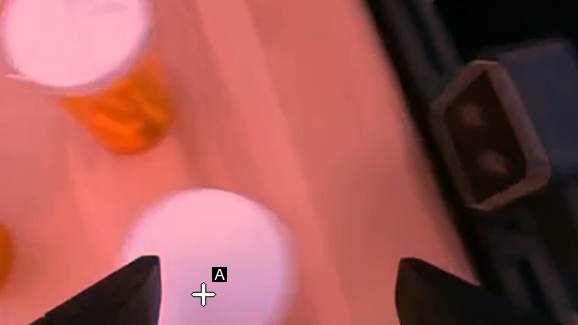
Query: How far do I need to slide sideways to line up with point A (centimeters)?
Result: Left by 1.8cm.
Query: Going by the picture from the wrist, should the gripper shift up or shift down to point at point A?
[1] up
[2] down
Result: 2
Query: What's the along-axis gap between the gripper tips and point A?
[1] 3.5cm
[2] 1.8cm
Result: 2
